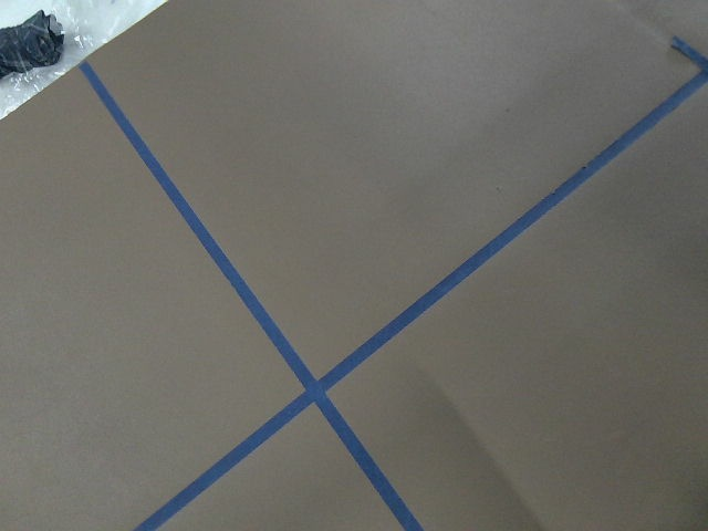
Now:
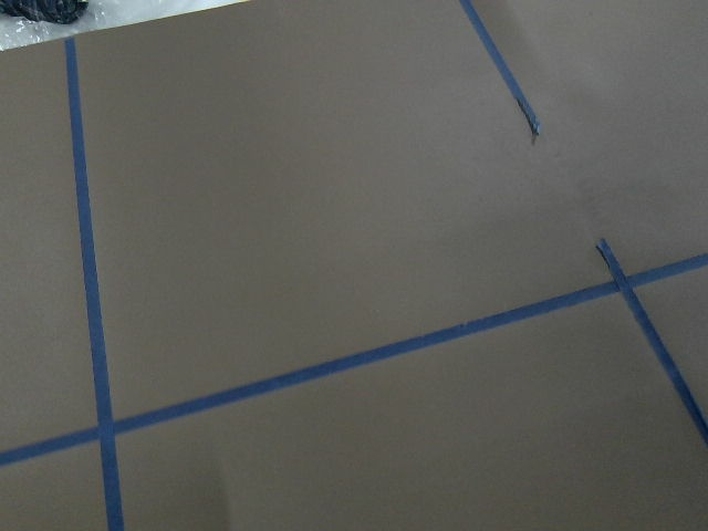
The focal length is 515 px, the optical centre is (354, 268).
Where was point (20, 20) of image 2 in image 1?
[11, 77]
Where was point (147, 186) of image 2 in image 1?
[233, 167]
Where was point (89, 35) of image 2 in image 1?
[95, 55]
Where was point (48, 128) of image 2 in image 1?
[110, 155]
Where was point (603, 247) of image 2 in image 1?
[678, 44]
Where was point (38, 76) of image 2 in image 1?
[73, 112]
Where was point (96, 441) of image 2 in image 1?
[312, 405]
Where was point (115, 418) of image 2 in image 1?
[318, 377]
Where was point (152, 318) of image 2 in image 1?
[302, 279]
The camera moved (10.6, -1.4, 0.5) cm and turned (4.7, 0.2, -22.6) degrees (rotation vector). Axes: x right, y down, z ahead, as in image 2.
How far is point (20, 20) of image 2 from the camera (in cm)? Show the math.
Same point in image 1: (11, 77)
Lens distortion: small
With the camera's turn undone = (11, 77) rotated by (-4.7, -0.2, 22.6) degrees = (109, 10)
Disparity in x = 109 - 20 = 89 px
Pixels from centre = 109 - 354 = -245 px
Depth = (focal length * move right - pixels from centre * move ahead) / disparity = (515 * 10.6 - (-245) * 0.5) / 89 = (5459 - (-122.5)) / 89 = 5581.5 / 89 = 62.7 cm
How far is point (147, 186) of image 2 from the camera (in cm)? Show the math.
Same point in image 1: (233, 167)
Lens distortion: small
With the camera's turn undone = (233, 167) rotated by (-4.7, -0.2, 22.6) degrees = (272, 171)
Disparity in x = 272 - 147 = 125 px
Pixels from centre = 272 - 354 = -82 px
Depth = (focal length * move right - pixels from centre * move ahead) / disparity = (515 * 10.6 - (-82) * 0.5) / 125 = (5459 - (-41)) / 125 = 5500 / 125 = 44.0 cm
